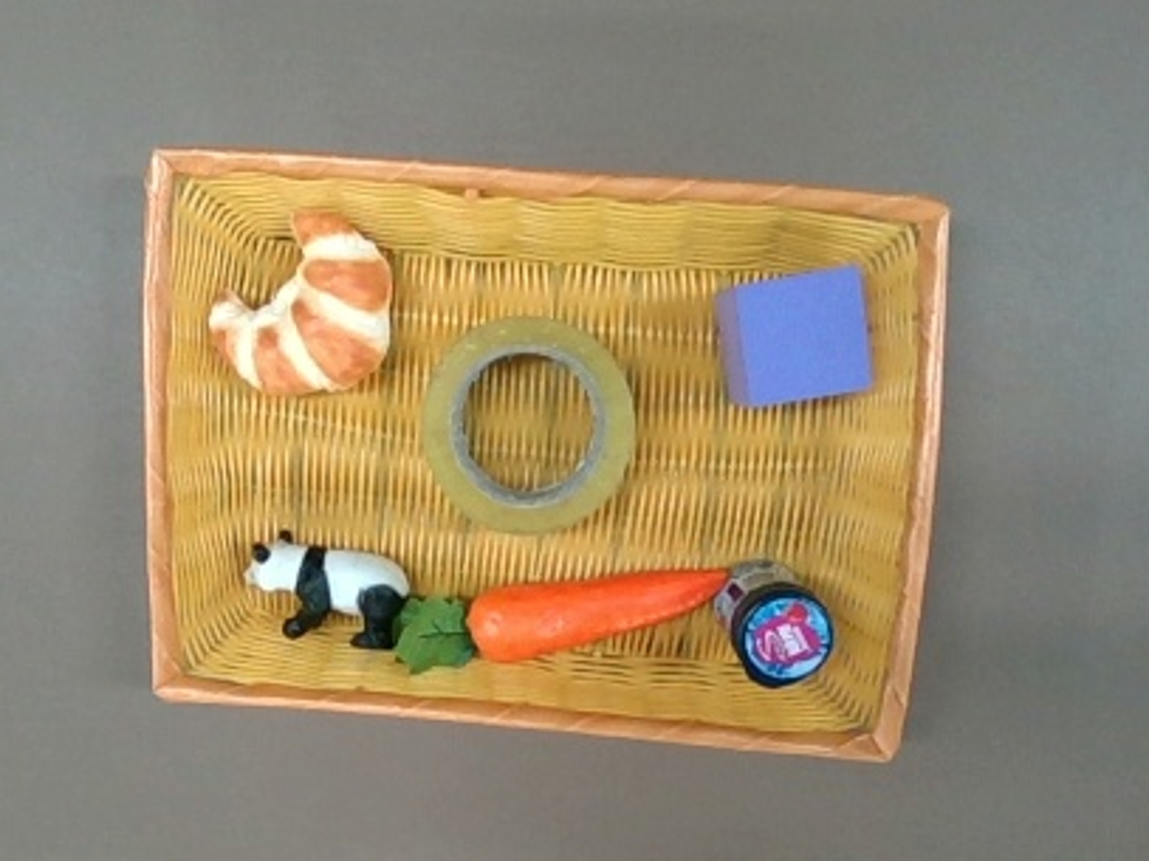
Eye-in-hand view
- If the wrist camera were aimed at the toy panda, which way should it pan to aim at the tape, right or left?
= right
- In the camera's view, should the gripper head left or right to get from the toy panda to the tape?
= right
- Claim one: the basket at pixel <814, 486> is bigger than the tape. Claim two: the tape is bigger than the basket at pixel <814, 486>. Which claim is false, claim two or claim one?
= claim two
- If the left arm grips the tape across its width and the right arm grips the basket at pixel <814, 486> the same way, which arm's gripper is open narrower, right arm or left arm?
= left arm
